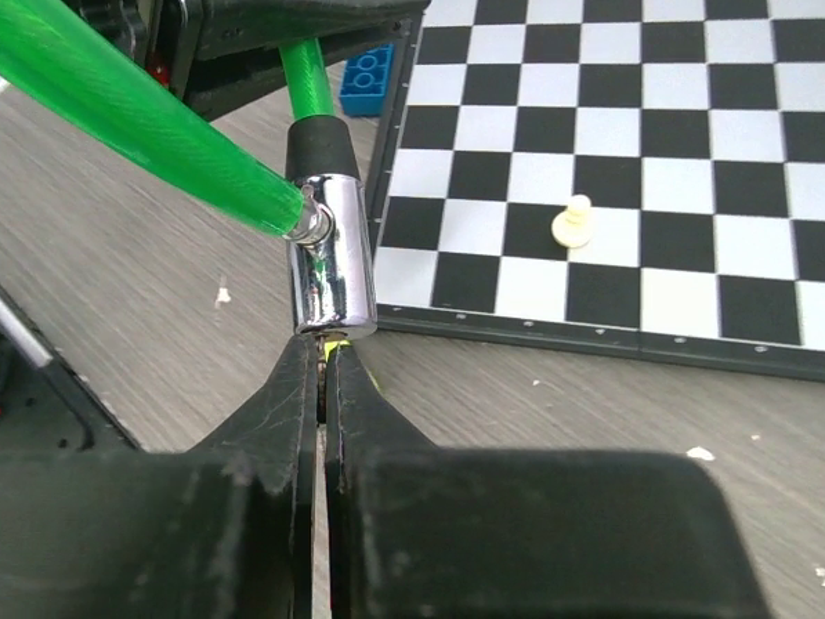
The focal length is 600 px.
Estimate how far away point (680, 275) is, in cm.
30.7
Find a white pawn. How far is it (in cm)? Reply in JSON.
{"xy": [571, 224], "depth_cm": 31.6}
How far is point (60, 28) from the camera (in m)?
0.075
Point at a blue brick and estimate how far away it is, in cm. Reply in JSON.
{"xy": [368, 69], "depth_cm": 41.1}
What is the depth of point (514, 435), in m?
0.311
